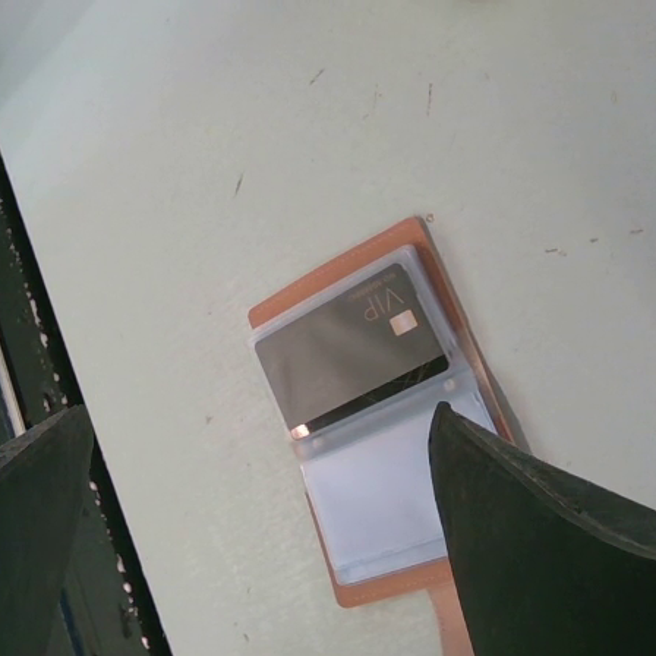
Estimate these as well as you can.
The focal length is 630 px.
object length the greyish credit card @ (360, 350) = 0.083 m
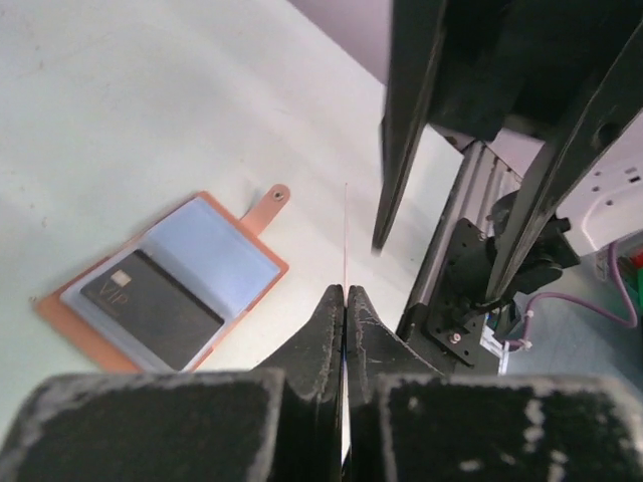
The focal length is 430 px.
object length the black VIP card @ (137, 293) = 0.085 m
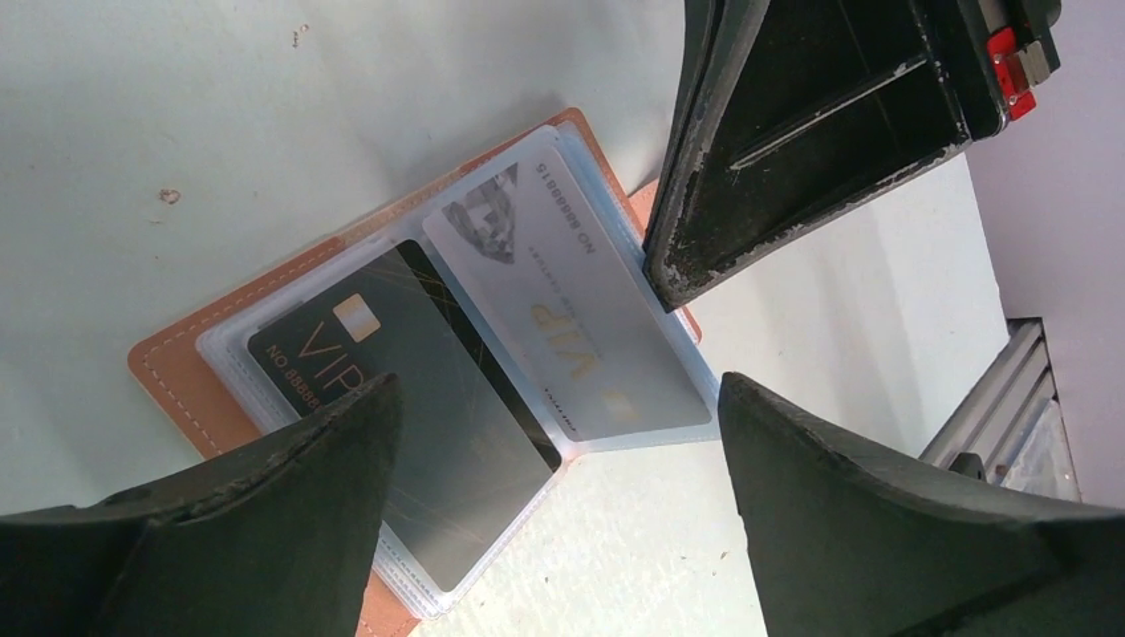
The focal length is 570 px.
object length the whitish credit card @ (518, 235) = 0.084 m
